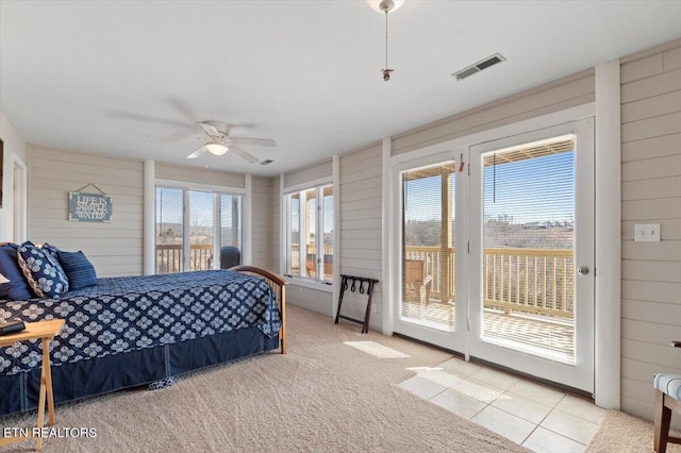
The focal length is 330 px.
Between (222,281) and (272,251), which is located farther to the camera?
(272,251)

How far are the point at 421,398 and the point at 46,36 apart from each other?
3563mm

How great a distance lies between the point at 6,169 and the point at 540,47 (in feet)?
16.5

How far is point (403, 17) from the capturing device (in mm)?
1871

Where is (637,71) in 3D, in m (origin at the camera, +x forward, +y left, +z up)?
(2.29, -2.09, 1.09)

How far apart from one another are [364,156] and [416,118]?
3.91 feet

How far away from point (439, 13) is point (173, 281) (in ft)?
10.5

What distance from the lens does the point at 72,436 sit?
204cm

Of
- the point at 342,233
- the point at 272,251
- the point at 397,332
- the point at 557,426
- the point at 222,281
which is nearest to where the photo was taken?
the point at 557,426

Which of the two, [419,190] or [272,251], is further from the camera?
[272,251]

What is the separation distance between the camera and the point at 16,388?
2158mm

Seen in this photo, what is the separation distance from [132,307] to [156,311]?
0.18 metres

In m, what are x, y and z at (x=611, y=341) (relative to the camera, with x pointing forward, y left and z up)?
(2.36, -1.96, -0.84)

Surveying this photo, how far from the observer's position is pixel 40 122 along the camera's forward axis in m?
3.56

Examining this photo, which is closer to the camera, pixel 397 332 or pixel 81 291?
pixel 81 291

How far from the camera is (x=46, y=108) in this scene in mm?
3178

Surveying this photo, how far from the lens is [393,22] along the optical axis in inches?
75.7

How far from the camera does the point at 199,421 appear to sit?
2.20 m

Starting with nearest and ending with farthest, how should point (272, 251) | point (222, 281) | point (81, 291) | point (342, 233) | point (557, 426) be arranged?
point (557, 426) → point (81, 291) → point (222, 281) → point (342, 233) → point (272, 251)

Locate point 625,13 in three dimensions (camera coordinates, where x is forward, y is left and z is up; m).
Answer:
(1.85, -1.62, 1.21)

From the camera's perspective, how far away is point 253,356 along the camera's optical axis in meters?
3.36

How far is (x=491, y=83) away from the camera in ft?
8.79

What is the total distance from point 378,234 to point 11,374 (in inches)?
138
